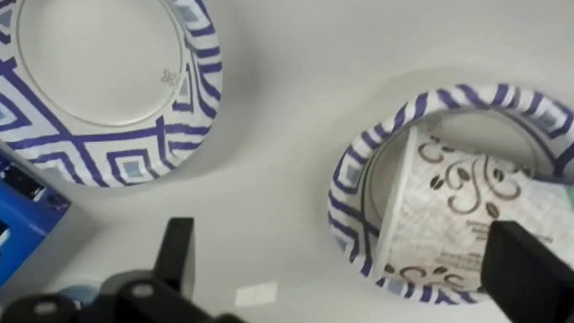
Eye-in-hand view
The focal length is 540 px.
depth from camera for the plate @ (349, 175)
Use meters.
Answer:
0.307 meters
Could you check if the paper cup @ (439, 212) is closer to the camera than 0.58 meters? Return a boolean.
Answer:
true
I'm trying to tell which is farther from the camera, the point at (417, 208) or the point at (23, 13).
Answer:
the point at (23, 13)
Depth estimate for the point at (159, 92), please. Use meters.
Answer:
0.327 meters
What distance separates the point at (195, 114) from the camera in meters?
Answer:
0.297 meters
If I drew a straight line from the paper cup @ (439, 212) to the point at (195, 114), how long would it be in meters?
Answer:
0.137 meters
Depth of the point at (548, 73) from the viewer in meters?
Answer:
0.315 meters
how far away is the point at (528, 205) from the camera in this shot
Use meters.
Answer:
0.262 meters
